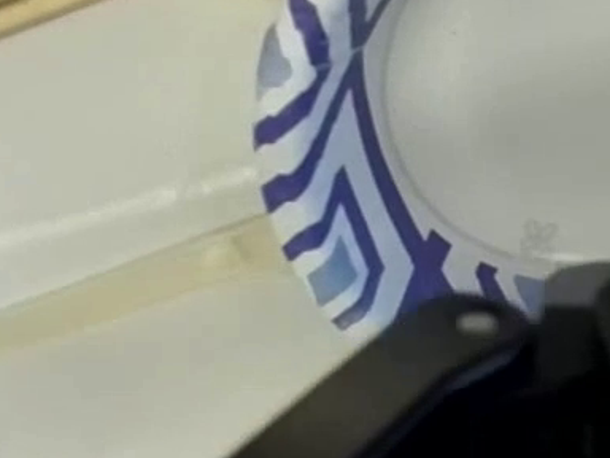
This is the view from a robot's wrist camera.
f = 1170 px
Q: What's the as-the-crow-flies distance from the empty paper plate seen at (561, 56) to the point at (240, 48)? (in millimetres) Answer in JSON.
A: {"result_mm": 71}
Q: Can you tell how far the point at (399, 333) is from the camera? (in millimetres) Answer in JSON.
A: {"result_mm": 120}
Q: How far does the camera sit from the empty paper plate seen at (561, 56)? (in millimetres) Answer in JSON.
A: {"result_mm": 256}
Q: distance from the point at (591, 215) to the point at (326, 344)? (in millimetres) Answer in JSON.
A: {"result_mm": 76}
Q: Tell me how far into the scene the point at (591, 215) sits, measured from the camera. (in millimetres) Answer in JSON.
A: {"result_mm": 277}
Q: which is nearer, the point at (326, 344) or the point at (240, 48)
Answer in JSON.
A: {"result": "point at (240, 48)"}
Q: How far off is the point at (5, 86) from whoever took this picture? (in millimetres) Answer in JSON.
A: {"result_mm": 274}
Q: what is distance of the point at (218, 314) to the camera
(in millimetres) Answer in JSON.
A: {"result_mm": 304}
